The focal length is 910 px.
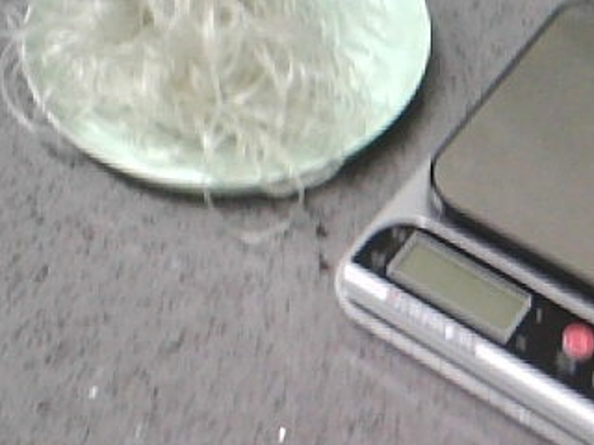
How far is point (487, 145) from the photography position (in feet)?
1.214

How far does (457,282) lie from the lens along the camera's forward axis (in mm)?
350

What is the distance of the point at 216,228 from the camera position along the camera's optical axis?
0.395 metres

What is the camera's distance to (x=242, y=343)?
36.4 centimetres

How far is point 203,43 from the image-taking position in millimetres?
367

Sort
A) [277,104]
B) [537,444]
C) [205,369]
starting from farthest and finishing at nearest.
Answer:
[277,104] → [205,369] → [537,444]

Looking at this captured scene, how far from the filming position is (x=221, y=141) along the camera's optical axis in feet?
1.273

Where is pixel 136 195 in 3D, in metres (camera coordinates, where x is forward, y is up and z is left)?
(0.407, 0.011, 0.069)

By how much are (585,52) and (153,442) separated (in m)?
0.243

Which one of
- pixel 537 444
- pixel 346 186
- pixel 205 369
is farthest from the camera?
pixel 346 186

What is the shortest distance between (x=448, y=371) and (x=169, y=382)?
0.107 metres

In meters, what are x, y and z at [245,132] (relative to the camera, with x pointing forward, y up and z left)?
(0.384, 0.037, 0.021)

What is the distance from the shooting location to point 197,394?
35.2cm

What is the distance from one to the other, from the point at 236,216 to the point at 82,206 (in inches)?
2.57

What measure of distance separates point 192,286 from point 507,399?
0.137 m

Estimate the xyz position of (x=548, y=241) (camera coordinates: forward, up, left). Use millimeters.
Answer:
(344, -7, -96)

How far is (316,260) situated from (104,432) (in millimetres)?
108

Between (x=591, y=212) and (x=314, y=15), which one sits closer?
(x=591, y=212)

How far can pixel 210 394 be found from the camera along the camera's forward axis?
1.155ft

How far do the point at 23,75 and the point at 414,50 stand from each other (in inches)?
7.17

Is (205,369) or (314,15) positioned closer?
(205,369)

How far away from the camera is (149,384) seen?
0.355m
